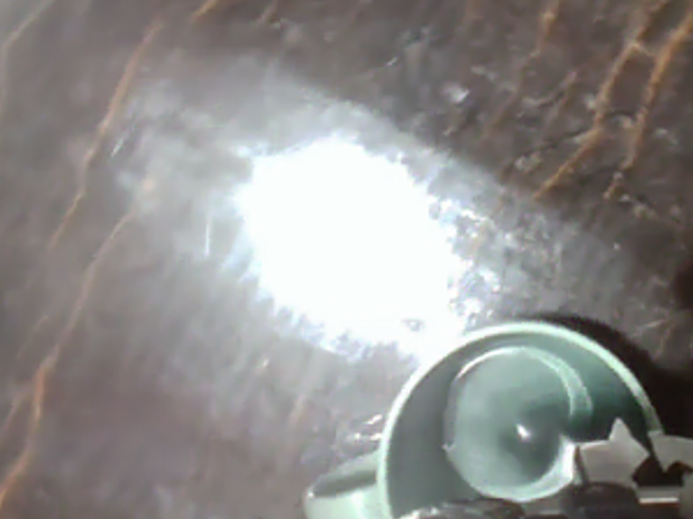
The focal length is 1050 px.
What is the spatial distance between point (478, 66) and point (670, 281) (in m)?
0.109

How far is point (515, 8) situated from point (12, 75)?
0.635ft

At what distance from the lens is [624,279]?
383 mm

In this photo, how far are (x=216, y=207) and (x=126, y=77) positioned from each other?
61 millimetres

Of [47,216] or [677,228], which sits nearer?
[677,228]

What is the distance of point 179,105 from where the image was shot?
0.408 m

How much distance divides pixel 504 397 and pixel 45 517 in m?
0.179

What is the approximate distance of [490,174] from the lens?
39.1 cm

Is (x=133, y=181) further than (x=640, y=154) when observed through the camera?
Yes

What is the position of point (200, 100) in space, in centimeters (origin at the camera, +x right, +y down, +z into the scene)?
(-5.5, -6.1, 40.7)

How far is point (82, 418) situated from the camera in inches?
16.23

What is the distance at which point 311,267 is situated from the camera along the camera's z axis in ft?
1.314

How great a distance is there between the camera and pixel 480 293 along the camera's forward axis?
391 millimetres

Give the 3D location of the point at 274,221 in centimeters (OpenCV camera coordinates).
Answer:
(-2.7, -1.5, 40.3)

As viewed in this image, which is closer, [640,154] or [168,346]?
[640,154]

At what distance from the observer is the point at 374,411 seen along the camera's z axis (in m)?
0.397

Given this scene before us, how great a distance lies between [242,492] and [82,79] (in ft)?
0.551

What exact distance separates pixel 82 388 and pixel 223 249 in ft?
0.245

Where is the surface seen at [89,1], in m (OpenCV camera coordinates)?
(-0.097, -0.099, 0.414)

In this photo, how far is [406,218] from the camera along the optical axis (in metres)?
0.395

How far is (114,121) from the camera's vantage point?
41.2 cm
